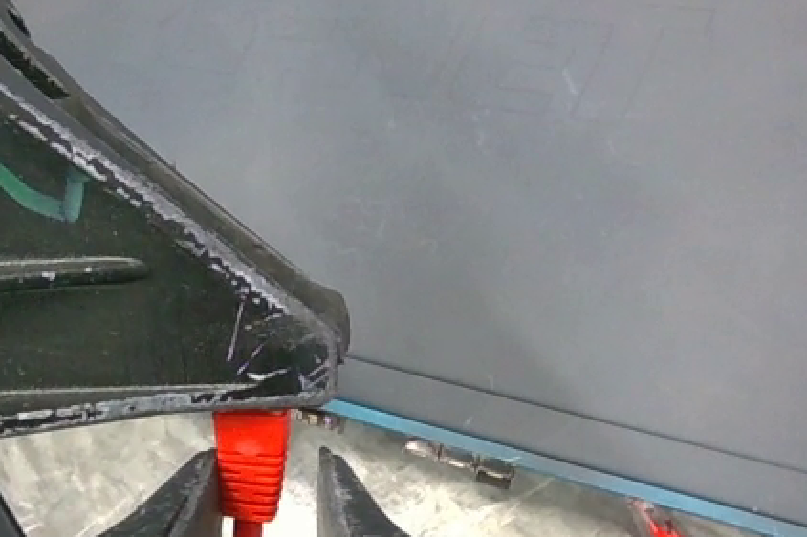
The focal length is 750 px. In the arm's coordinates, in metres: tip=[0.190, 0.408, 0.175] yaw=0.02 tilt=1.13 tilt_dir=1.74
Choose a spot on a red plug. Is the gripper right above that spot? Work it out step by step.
Red plug: pixel (251, 438)
Going straight down, the gripper lands at: (266, 471)
Error right in the image ~ 0.003 m
Error up in the image ~ 0.004 m
Image right, in the arm's axes = (cos(yaw), sin(yaw)) = (cos(0.02), sin(0.02)) = (1.000, 0.020)
Image up, in the arm's axes = (-sin(yaw), cos(yaw)) = (-0.020, 1.000)
Move = error right * image right + error up * image up = 0.003 * (1.000, 0.020) + 0.004 * (-0.020, 1.000) = (0.003, 0.004) m
Goal = tip + move = (0.190, 0.408) + (0.003, 0.004) = (0.193, 0.412) m
Distance to move = sqrt(0.003**2 + 0.004**2) = 0.005 m
Lined up (within 0.02 m)? 0.005 < 0.02, so yes
